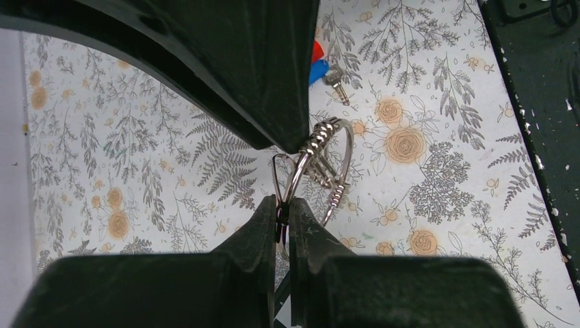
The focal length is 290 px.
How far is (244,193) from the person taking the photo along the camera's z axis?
0.375 metres

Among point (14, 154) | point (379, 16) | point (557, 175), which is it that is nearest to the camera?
point (557, 175)

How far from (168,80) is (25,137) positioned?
572 mm

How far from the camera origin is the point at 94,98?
1.553ft

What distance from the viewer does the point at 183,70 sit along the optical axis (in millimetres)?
129

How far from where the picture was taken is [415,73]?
0.324 m

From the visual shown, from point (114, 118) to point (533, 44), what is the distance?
545 mm

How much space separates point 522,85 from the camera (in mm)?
291

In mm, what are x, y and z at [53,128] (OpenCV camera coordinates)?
(-407, -65, 497)

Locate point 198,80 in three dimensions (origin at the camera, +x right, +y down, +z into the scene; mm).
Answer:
(-43, -39, 134)

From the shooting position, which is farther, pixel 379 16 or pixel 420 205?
pixel 379 16

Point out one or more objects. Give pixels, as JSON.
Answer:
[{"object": "keyring", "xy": [320, 143]}]

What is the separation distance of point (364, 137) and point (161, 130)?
28.7 centimetres

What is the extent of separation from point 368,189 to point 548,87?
0.199m

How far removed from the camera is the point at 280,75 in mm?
117

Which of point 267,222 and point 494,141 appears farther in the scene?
point 494,141

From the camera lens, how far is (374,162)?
32.9 cm

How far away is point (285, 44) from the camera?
0.375 ft
